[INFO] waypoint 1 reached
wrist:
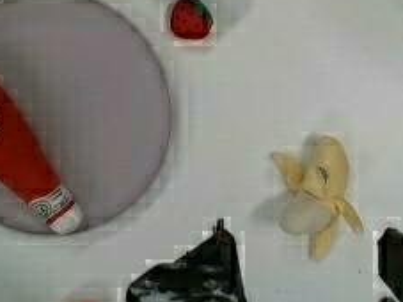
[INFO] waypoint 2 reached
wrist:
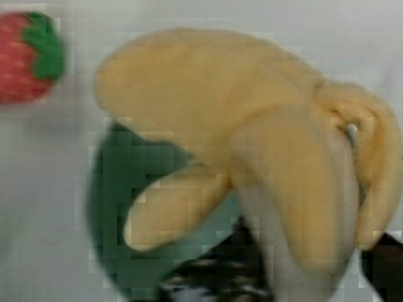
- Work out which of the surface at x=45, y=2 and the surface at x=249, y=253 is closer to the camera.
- The surface at x=249, y=253
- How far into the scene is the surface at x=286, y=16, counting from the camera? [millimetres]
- 302 millimeters
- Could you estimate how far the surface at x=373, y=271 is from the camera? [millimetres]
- 155 millimeters
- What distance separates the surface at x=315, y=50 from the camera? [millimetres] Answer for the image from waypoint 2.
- 298 millimeters
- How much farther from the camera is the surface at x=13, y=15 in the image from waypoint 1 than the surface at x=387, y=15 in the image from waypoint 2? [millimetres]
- 274 millimeters
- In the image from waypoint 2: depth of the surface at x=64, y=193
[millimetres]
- 297 millimeters
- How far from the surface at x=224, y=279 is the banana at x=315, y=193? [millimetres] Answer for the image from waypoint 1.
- 452 millimeters
